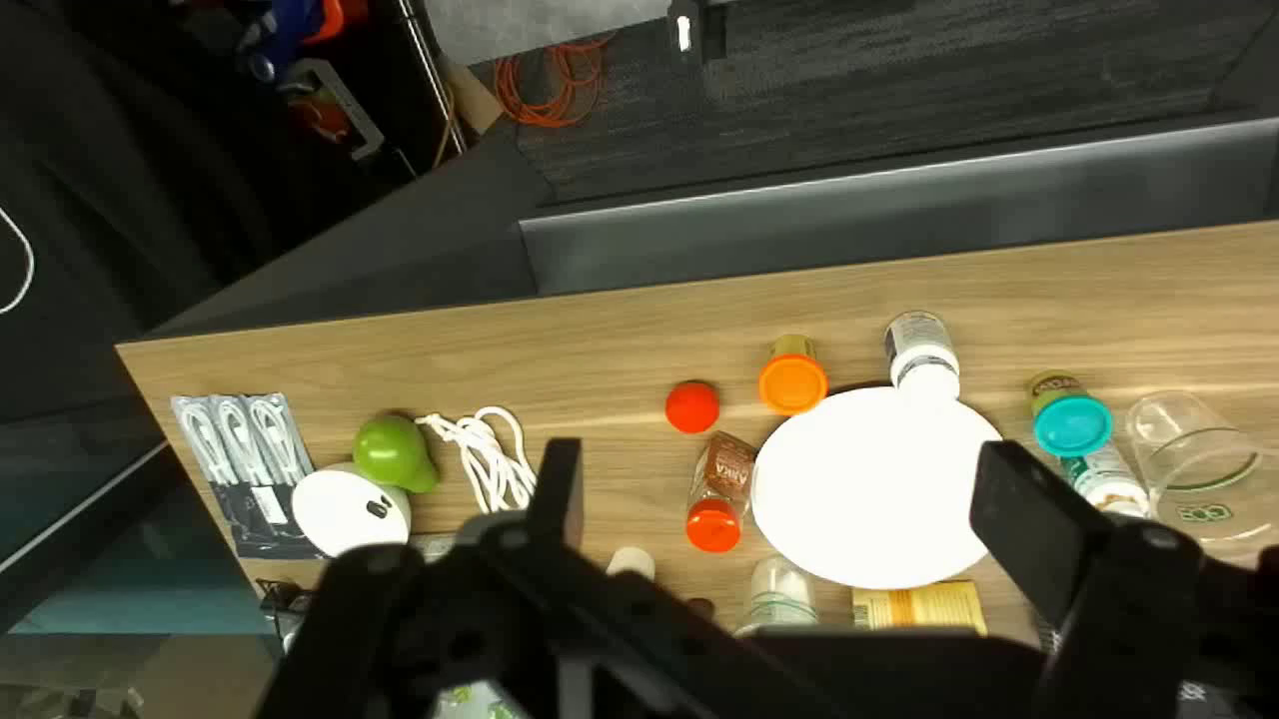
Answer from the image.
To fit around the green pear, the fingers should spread 6 cm.
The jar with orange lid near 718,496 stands 11 cm high.
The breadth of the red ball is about 4 cm.
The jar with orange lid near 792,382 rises 6 cm from the table.
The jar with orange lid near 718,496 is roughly 5 cm across.
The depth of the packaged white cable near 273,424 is 78 cm.
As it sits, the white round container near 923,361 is 8 cm tall.
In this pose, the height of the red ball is 4 cm.
